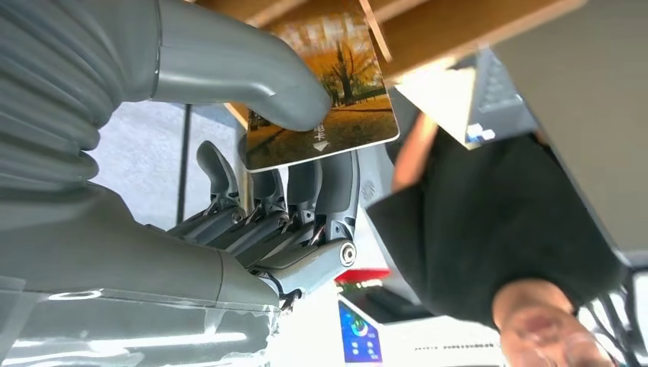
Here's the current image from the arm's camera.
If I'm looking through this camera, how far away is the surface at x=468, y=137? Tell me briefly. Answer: It's about 492 millimeters away.
